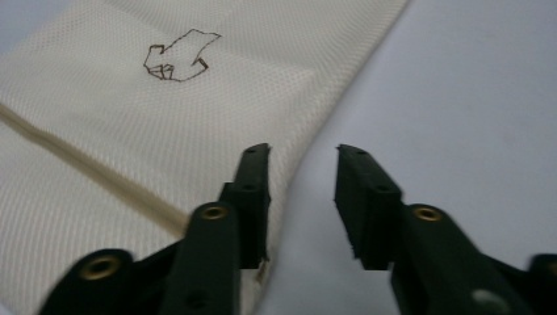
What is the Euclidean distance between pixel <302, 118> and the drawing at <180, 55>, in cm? 12.4cm
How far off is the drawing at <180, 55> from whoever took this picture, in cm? 23.6cm
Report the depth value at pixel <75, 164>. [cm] 18.6cm
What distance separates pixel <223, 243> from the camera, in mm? 61mm
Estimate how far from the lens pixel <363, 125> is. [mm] 186mm
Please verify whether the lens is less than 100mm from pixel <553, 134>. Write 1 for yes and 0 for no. 0
